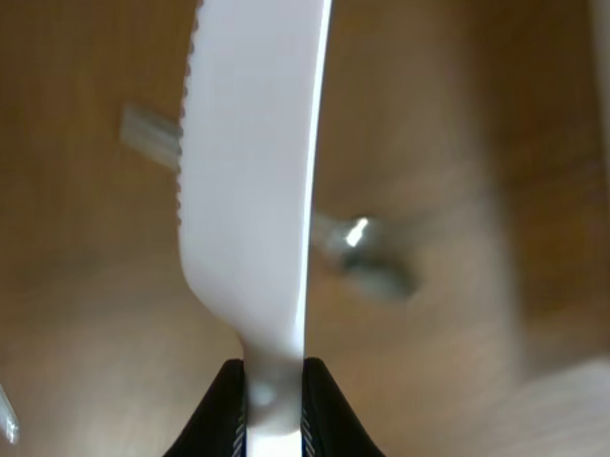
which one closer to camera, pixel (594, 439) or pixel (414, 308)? pixel (414, 308)
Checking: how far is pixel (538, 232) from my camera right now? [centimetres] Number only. 21
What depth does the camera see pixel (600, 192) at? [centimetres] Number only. 20
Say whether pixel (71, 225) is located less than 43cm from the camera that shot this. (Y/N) Y
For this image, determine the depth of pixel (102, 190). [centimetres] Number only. 18
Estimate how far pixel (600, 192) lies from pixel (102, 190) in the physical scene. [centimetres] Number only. 22
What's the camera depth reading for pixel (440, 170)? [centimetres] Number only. 19
